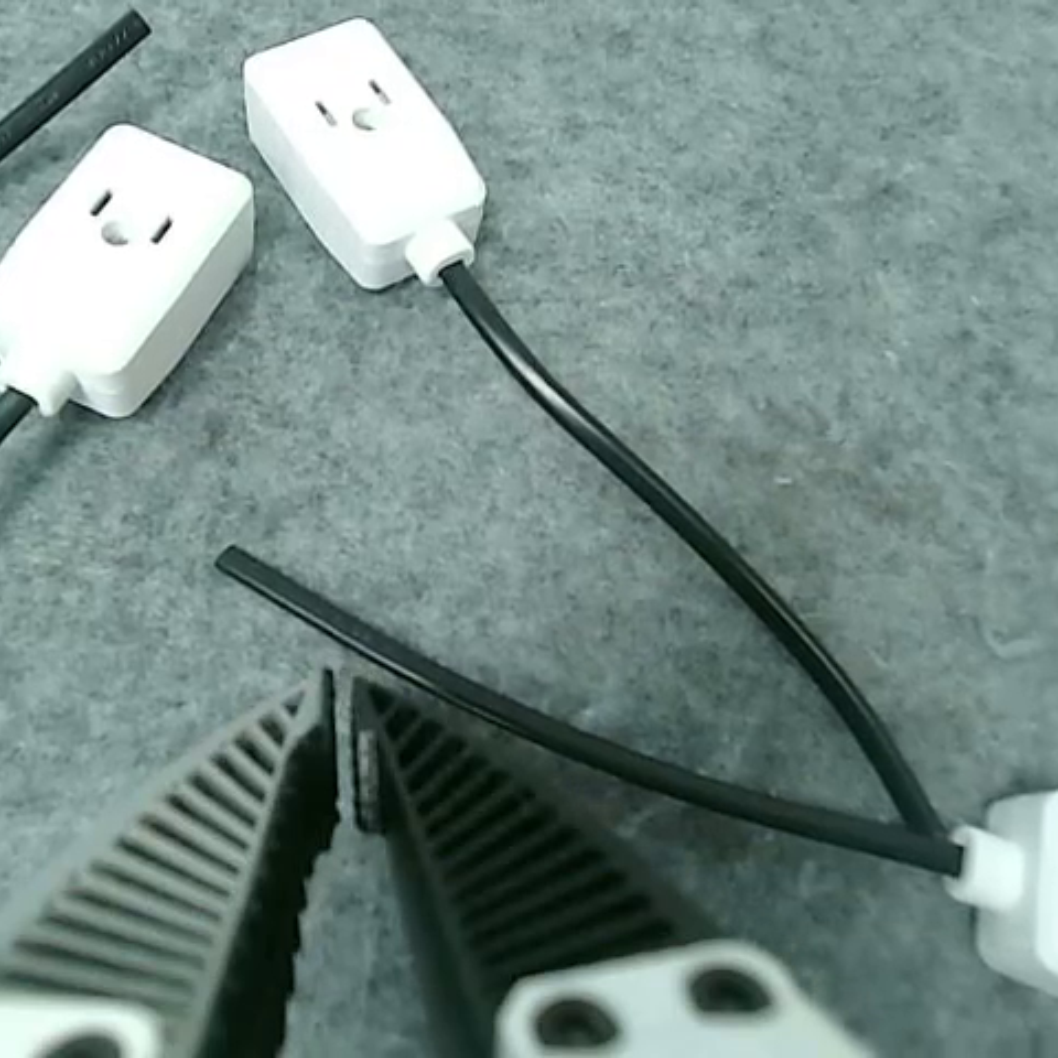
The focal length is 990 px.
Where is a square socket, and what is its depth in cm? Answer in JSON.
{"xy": [362, 144], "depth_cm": 18.3}
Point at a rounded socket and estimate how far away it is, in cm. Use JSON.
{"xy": [120, 265], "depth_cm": 16.6}
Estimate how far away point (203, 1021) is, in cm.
7.5
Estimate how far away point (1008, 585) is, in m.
0.184
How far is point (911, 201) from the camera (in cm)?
22.0
